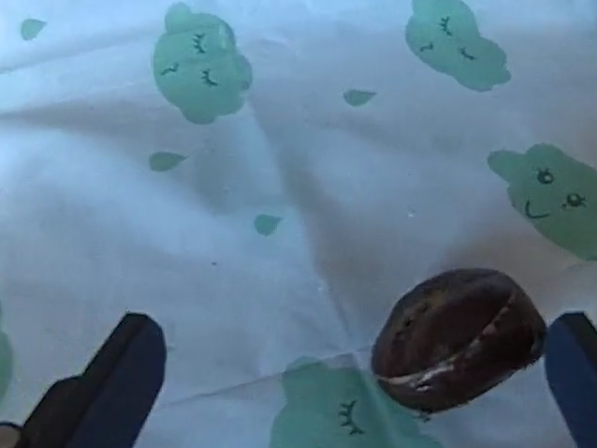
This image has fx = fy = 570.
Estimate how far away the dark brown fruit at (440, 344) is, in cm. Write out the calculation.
Actual span ≈ 4.1 cm
Edge pixels: (379, 383), (525, 293)
Span in pixels = √((525 − 379)² + (383 − 293)²) = 172 px
Distance from the camera = focal length × actual span / span in pixels = 570 × 4.1 / 172 = 13.6 cm
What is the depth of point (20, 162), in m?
0.206
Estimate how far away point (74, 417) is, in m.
0.073
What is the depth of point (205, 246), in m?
0.182
